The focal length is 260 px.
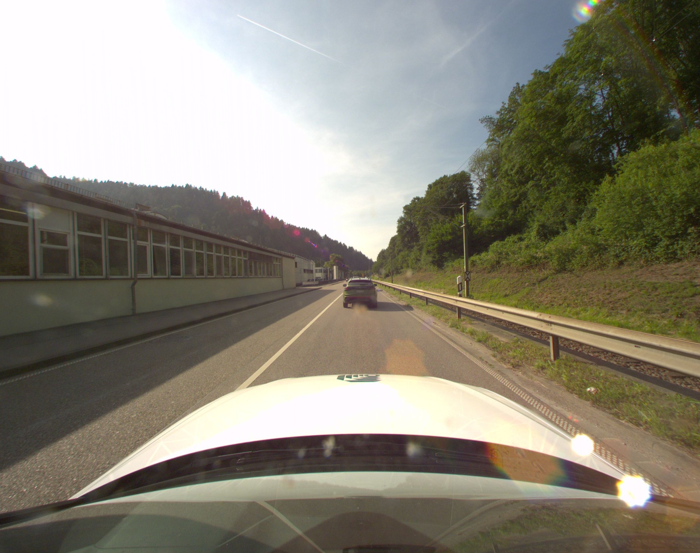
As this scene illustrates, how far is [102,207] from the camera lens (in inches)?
366

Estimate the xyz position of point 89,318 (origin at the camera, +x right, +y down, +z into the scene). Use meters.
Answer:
(-8.89, 1.43, 8.76)

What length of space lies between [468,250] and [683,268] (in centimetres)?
3255

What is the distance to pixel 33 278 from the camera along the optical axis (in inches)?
285

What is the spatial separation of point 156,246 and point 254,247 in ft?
35.0

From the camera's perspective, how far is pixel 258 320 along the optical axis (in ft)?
31.0

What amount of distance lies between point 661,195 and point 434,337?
531 inches

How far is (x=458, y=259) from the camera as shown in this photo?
43095 millimetres

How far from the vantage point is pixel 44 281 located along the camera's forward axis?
751 centimetres

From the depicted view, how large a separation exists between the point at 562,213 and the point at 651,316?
21842mm

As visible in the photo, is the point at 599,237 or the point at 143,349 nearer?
the point at 143,349

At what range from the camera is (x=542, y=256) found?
66.9ft

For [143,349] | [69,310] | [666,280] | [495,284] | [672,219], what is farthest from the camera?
[495,284]

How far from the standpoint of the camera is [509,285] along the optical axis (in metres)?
22.0

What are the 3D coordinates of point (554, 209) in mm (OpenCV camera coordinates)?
(20976, -6771, 27525)

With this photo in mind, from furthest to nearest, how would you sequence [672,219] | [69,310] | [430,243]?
[430,243] > [672,219] > [69,310]

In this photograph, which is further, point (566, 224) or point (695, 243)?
point (566, 224)

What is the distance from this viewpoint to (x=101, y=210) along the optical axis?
9.06 metres

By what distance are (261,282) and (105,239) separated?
49.4 feet

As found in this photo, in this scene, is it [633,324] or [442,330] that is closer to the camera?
[442,330]

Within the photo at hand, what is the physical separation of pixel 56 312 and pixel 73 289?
2.71 feet

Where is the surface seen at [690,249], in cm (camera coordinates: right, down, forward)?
(1473, -109, 1149)

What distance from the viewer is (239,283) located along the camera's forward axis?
19749mm
